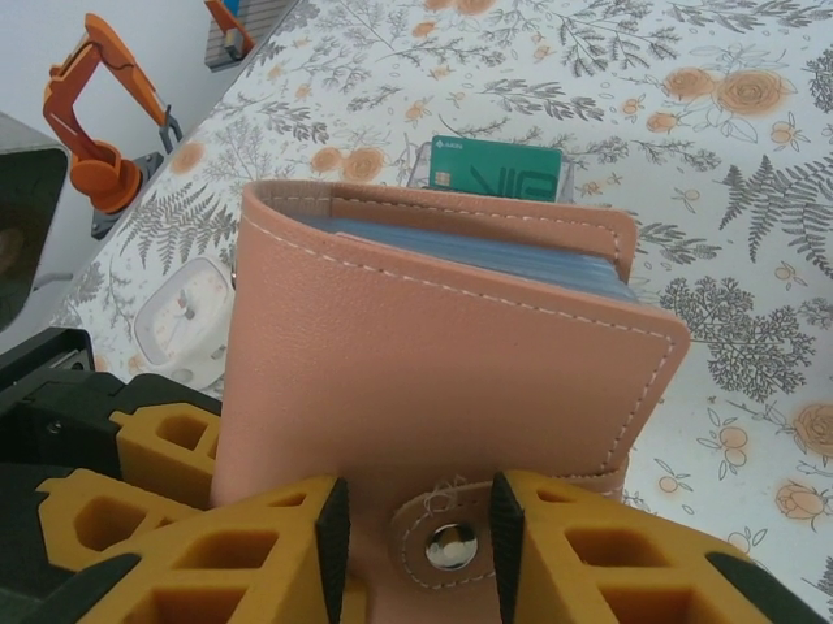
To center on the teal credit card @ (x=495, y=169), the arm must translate right.
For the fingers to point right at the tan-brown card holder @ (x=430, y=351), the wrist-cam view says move up.
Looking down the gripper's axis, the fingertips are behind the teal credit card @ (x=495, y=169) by 25.6 cm.
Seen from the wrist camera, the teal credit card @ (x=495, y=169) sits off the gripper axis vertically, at 1.0 cm up.
